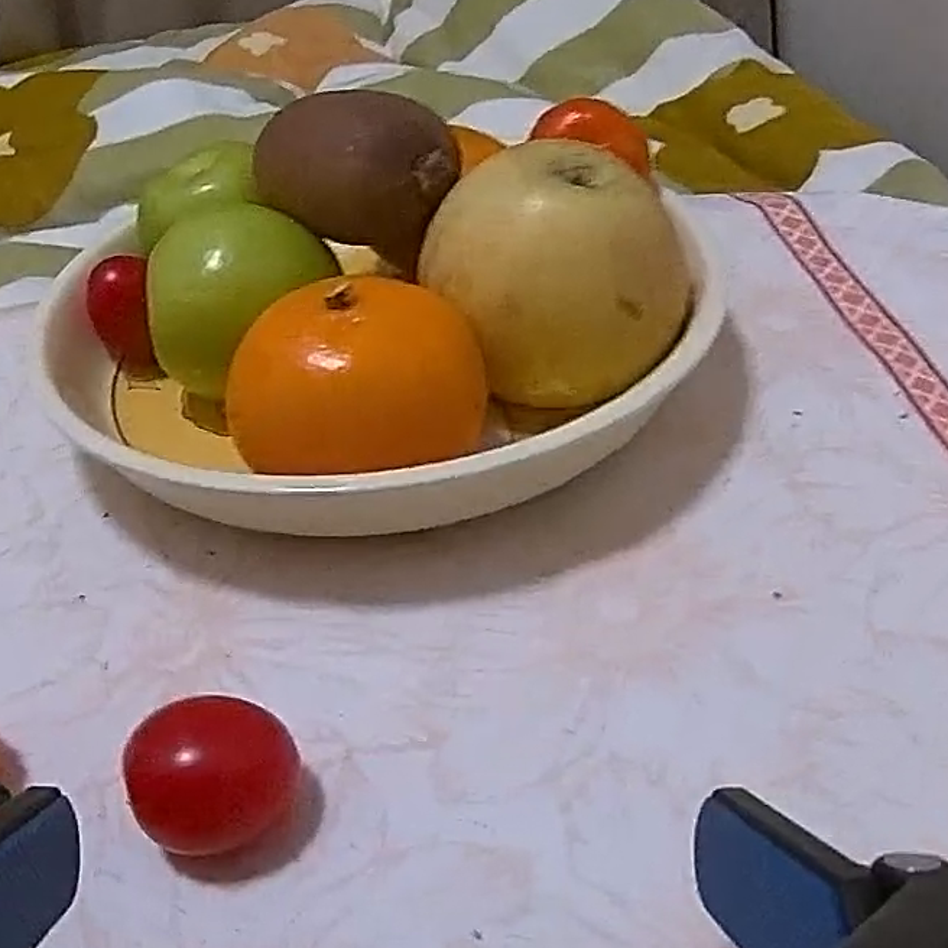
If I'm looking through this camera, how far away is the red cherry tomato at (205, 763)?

around 19.4 centimetres

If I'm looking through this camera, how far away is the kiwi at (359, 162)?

around 27.1 centimetres

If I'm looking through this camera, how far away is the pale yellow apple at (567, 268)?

around 24.9 centimetres

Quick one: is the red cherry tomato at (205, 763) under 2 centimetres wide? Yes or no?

no

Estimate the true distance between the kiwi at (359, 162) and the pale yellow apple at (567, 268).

around 6.5 centimetres

